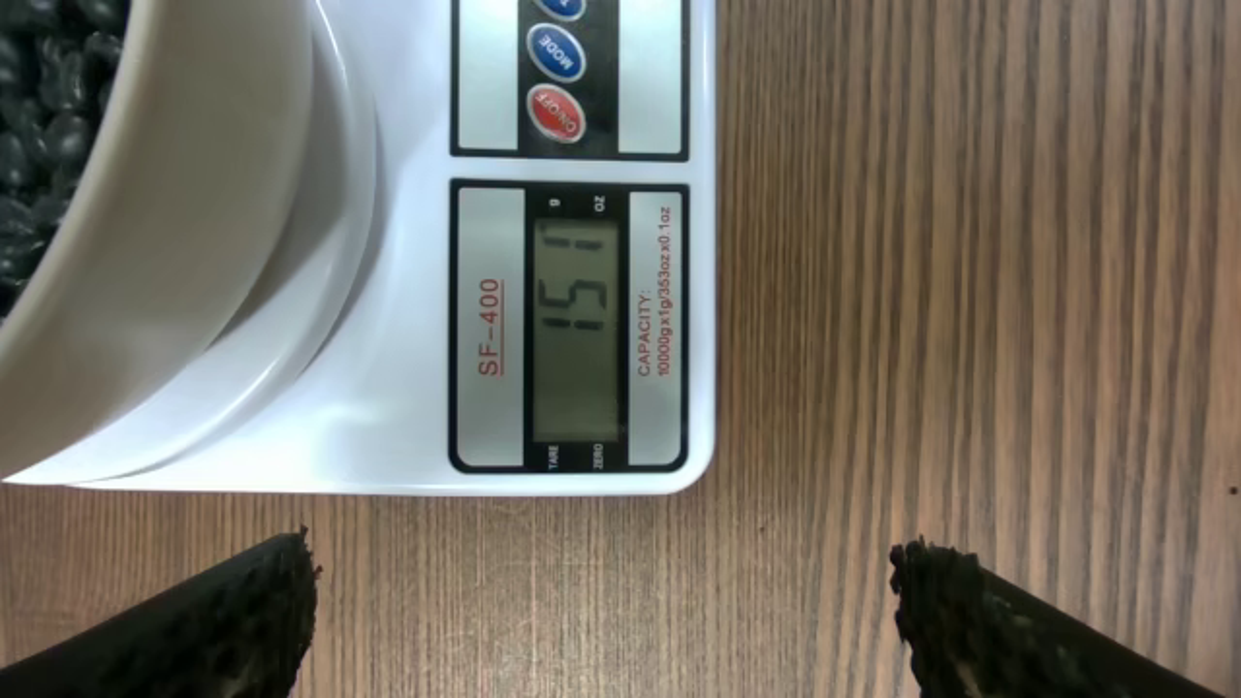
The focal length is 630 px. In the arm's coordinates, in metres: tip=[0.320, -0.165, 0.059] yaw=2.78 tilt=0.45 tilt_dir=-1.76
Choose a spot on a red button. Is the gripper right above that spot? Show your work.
Red button: at (557, 115)
Where the gripper would land: (638, 491)
Offset right in the picture ≈ -0.019 m
Offset up in the picture ≈ 0.088 m
Picture right, in the arm's axes = (cos(yaw), sin(yaw)) = (cos(2.78), sin(2.78)) = (-0.935, 0.354)
Picture up, in the arm's axes = (-sin(yaw), cos(yaw)) = (-0.354, -0.935)
Move = offset right * picture right + offset up * picture up = -0.019 * (-0.935, 0.354) + 0.088 * (-0.354, -0.935) = (-0.013, -0.089) m
Goal = tip + move = (0.320, -0.165) + (-0.013, -0.089) = (0.307, -0.254) m
Length of the move = sqrt((-0.013)^2 + (-0.089)^2) = 0.090 m
Lined up (within 0.02 m)? 0.090 >= 0.02, so no
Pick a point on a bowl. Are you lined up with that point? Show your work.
Bowl: at (144, 278)
Where the gripper would land: (638, 491)
Offset right in the picture ≈ -0.058 m
Offset up in the picture ≈ 0.042 m
Picture right, in the arm's axes = (cos(yaw), sin(yaw)) = (cos(2.78), sin(2.78)) = (-0.935, 0.354)
Picture up, in the arm's axes = (-sin(yaw), cos(yaw)) = (-0.354, -0.935)
Move = offset right * picture right + offset up * picture up = -0.058 * (-0.935, 0.354) + 0.042 * (-0.354, -0.935) = (0.039, -0.060) m
Goal = tip + move = (0.320, -0.165) + (0.039, -0.060) = (0.359, -0.225) m
Length of the move = sqrt(0.039^2 + (-0.060)^2) = 0.072 m
Lined up (within 0.02 m)? 0.072 >= 0.02, so no
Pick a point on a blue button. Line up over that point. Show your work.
Blue button: at (557, 55)
Where the gripper would land: (638, 491)
Offset right in the picture ≈ -0.019 m
Offset up in the picture ≈ 0.102 m
Picture right, in the arm's axes = (cos(yaw), sin(yaw)) = (cos(2.78), sin(2.78)) = (-0.935, 0.354)
Picture up, in the arm's axes = (-sin(yaw), cos(yaw)) = (-0.354, -0.935)
Move = offset right * picture right + offset up * picture up = -0.019 * (-0.935, 0.354) + 0.102 * (-0.354, -0.935) = (-0.018, -0.102) m
Goal = tip + move = (0.320, -0.165) + (-0.018, -0.102) = (0.302, -0.267) m
Length of the move = sqrt((-0.018)^2 + (-0.102)^2) = 0.104 m
Lined up before moving (within 0.02 m)? 0.104 >= 0.02, so no
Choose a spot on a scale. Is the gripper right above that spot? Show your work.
Scale: at (462, 351)
Where the gripper would land: (638, 491)
Offset right in the picture ≈ -0.040 m
Offset up in the picture ≈ 0.032 m
Picture right, in the arm's axes = (cos(yaw), sin(yaw)) = (cos(2.78), sin(2.78)) = (-0.935, 0.354)
Picture up, in the arm's axes = (-sin(yaw), cos(yaw)) = (-0.354, -0.935)
Move = offset right * picture right + offset up * picture up = -0.040 * (-0.935, 0.354) + 0.032 * (-0.354, -0.935) = (0.026, -0.044) m
Goal = tip + move = (0.320, -0.165) + (0.026, -0.044) = (0.346, -0.209) m
Length of the move = sqrt(0.026^2 + (-0.044)^2) = 0.051 m
Lined up (within 0.02 m)? 0.051 >= 0.02, so no
